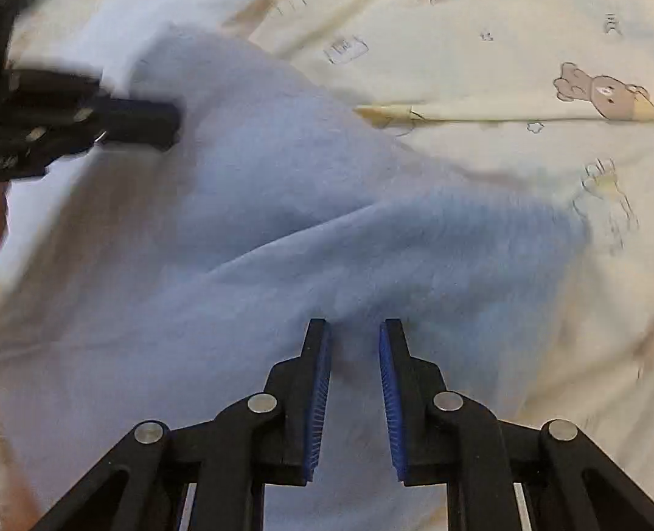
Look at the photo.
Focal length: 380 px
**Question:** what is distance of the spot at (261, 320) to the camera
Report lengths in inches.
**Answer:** 5.5 in

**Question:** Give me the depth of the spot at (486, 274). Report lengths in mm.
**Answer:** 126 mm

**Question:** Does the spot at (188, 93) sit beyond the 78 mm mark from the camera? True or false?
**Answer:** true

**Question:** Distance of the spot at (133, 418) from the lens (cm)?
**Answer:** 14.6 cm

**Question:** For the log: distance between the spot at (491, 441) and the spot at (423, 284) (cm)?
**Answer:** 6.9 cm

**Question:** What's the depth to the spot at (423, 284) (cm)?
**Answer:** 12.8 cm

